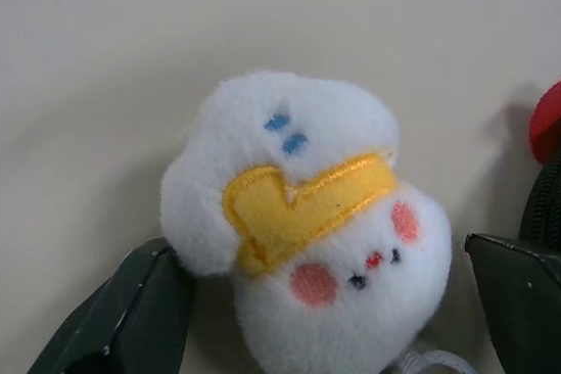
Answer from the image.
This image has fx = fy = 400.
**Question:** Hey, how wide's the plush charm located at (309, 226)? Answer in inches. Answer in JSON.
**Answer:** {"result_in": 1.8}

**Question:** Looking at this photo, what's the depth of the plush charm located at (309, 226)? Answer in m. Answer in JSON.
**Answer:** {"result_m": 0.077}

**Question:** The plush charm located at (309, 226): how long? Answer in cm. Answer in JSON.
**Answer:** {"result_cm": 6.8}

